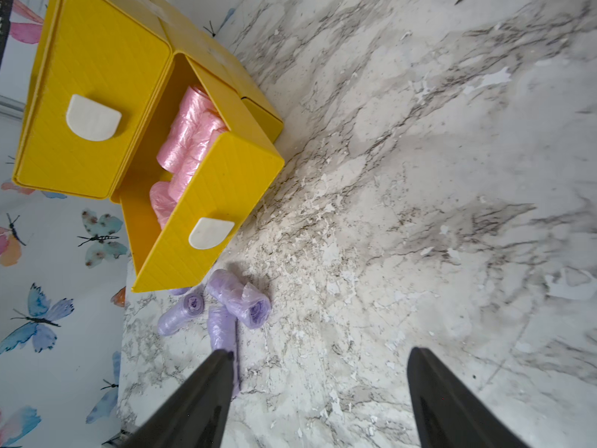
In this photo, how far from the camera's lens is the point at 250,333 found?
1.115 ft

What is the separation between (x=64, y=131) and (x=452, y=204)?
1.154ft

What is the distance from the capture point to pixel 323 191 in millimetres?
293

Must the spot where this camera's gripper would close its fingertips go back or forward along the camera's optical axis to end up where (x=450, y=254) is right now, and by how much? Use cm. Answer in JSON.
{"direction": "forward", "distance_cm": 10.3}

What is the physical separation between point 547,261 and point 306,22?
38.6 cm

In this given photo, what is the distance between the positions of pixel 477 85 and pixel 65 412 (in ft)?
2.988

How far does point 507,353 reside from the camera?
0.546 feet

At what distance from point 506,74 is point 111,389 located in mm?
918

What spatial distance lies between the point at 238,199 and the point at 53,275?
67.2cm

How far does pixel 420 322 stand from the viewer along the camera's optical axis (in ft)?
0.675

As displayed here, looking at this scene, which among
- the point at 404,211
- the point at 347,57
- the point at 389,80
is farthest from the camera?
the point at 347,57

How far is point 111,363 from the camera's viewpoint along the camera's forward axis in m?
0.661

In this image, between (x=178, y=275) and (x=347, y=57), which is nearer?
(x=178, y=275)

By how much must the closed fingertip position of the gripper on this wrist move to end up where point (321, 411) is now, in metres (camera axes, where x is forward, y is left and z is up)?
(0.159, -0.017, -0.128)

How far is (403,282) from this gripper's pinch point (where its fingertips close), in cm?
15.2

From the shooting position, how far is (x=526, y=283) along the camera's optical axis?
0.165 meters

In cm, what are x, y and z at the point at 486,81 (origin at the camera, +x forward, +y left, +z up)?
(19.7, -15.6, 11.0)

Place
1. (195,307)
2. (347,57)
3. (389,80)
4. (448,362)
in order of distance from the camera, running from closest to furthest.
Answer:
(448,362) → (389,80) → (347,57) → (195,307)

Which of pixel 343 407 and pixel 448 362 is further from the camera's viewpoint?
pixel 343 407

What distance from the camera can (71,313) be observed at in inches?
25.06

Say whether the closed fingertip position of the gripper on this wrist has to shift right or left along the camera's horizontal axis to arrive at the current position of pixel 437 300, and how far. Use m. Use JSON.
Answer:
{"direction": "right", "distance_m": 0.108}

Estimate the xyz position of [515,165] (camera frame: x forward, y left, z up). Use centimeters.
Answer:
(17.7, -16.3, 4.1)

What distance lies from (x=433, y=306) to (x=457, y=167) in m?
0.110

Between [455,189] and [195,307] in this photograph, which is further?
[195,307]

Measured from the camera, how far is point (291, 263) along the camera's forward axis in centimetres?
31.0

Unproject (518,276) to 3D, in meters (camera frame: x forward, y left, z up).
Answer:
(0.168, -0.156, -0.034)

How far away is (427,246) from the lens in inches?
8.28
